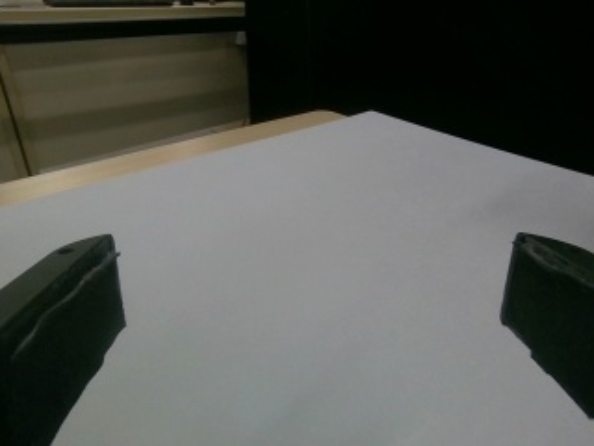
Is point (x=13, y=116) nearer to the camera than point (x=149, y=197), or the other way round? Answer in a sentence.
Looking at point (x=149, y=197) and point (x=13, y=116), what sits nearer the lens is point (x=149, y=197).
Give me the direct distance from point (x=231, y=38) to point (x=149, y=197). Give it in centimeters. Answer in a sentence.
A string stretched from point (x=231, y=38) to point (x=149, y=197) would measure 163 centimeters.
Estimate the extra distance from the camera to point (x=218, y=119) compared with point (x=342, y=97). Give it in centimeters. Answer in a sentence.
Seen from the camera, point (x=218, y=119) lies further off than point (x=342, y=97) by about 69 centimeters.
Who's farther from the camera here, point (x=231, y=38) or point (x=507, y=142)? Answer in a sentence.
Between point (x=231, y=38) and point (x=507, y=142), the object deeper in the scene is point (x=231, y=38).
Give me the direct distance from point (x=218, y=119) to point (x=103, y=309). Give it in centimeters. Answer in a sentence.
As the crow flies, point (x=218, y=119) to point (x=103, y=309) is 193 centimeters.
